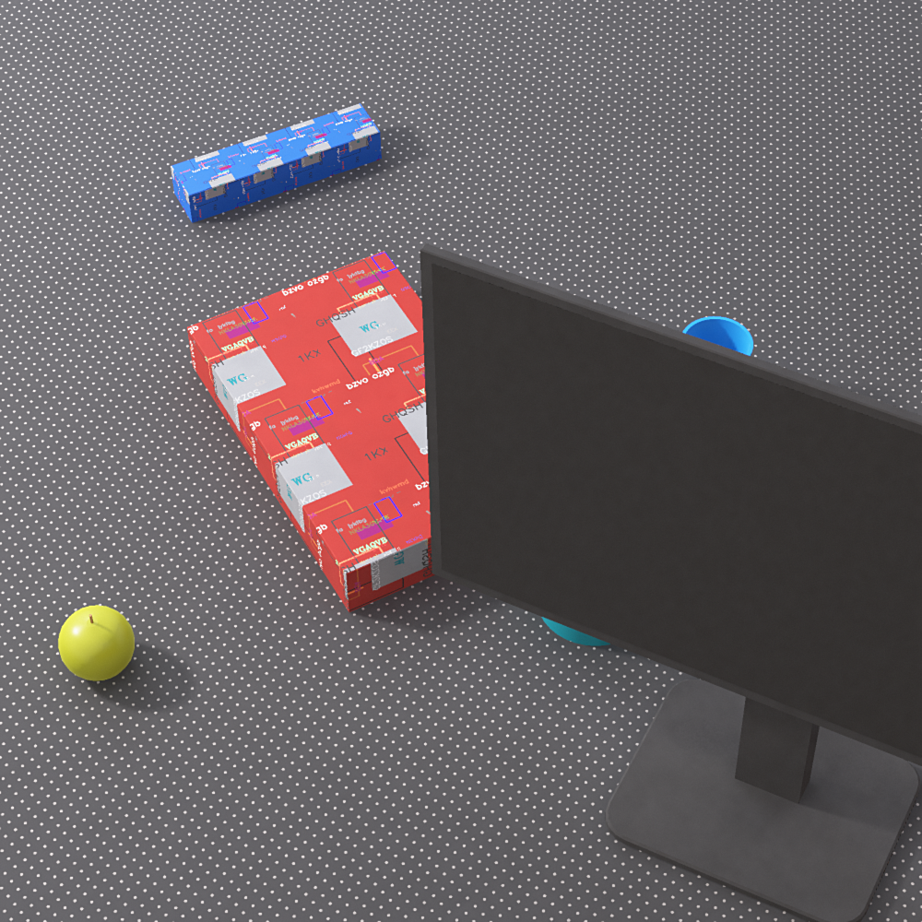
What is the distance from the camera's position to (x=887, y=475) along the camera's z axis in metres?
1.57

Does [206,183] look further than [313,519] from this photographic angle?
Yes

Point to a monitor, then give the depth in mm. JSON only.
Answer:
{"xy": [696, 568], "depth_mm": 1736}

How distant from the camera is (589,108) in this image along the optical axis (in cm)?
246.5

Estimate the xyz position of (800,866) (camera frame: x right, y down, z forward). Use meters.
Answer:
(0.267, 0.318, 1.876)

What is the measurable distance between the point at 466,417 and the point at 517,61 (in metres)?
0.87

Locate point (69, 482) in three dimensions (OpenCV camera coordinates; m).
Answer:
(-0.353, 0.020, 2.152)

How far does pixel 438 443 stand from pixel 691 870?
405 millimetres

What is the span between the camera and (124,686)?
2.01 metres

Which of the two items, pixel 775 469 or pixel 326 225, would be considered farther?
pixel 326 225

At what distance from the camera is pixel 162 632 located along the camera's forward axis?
204.3cm

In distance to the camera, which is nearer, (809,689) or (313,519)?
(809,689)

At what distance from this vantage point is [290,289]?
2227 mm

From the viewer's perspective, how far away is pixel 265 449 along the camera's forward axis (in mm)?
2104

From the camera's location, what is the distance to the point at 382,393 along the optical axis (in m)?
2.14

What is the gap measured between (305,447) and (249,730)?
0.883ft

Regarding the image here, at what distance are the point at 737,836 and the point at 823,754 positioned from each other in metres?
0.11

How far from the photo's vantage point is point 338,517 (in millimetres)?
2051
